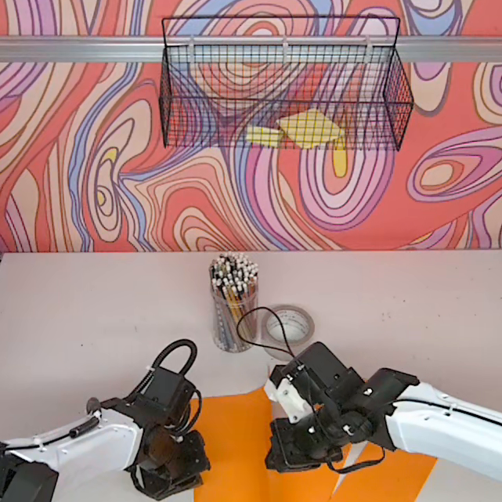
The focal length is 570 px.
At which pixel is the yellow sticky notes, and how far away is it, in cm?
(312, 128), 93.4 cm
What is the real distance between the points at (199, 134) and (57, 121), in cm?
25.4
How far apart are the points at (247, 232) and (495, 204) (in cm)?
51.7
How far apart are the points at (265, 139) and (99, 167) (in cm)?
40.6
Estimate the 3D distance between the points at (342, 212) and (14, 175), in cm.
66.1
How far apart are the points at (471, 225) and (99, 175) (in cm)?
78.4
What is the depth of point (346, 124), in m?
1.05
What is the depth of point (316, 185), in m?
1.15
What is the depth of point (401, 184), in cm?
114.9
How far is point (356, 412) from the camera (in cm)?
62.6
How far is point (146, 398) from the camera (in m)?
0.76
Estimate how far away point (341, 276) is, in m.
1.25
